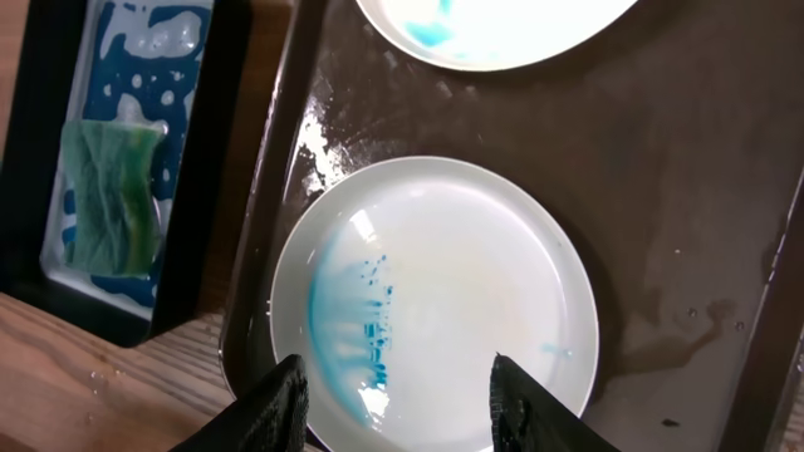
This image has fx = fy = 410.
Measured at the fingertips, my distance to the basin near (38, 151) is 39.3 cm.
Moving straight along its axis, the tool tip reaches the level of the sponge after 20.5 cm.
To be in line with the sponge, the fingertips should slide 21.0 cm to the left.
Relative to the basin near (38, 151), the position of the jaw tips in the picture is lower.
